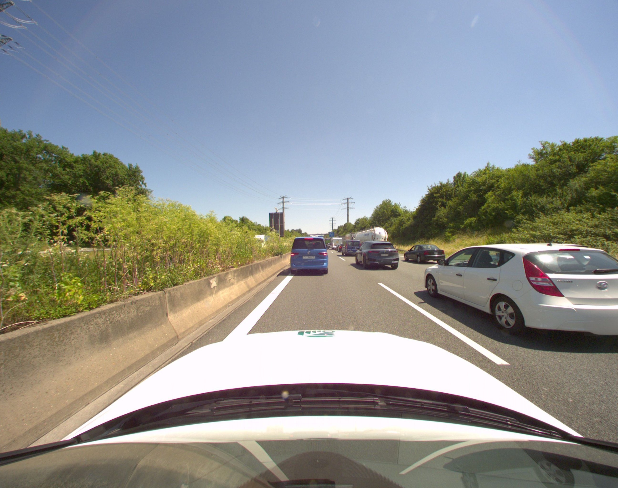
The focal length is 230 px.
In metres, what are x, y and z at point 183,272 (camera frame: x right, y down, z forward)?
(-2.57, 0.59, 4.59)

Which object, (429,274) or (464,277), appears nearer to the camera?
(464,277)

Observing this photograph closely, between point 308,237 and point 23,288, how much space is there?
9.28 metres

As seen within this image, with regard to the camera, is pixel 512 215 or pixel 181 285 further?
pixel 512 215

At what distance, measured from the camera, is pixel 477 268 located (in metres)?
4.65

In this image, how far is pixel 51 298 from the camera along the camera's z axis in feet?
8.32

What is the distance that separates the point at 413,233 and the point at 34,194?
2502 inches

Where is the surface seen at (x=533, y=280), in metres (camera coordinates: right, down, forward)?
(3.27, 0.55, 3.43)

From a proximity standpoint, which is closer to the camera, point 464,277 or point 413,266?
point 464,277

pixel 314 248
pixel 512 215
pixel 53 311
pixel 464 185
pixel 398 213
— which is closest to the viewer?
pixel 53 311

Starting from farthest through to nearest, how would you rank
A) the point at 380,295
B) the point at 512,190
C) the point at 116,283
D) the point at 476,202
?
1. the point at 476,202
2. the point at 512,190
3. the point at 380,295
4. the point at 116,283

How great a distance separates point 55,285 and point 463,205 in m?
43.7

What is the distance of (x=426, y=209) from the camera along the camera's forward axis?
45655mm

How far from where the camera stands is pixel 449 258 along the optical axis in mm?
5764

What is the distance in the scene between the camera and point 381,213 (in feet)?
245

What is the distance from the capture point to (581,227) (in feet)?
51.9

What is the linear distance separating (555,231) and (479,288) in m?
19.8

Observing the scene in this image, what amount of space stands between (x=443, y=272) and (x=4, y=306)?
722 centimetres

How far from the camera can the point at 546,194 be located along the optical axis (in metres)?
22.8

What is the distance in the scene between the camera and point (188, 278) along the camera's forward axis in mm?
4838

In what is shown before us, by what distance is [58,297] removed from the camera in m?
2.63

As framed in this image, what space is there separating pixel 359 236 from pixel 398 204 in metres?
43.1

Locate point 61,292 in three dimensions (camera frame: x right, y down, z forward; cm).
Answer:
(-287, 56, 263)
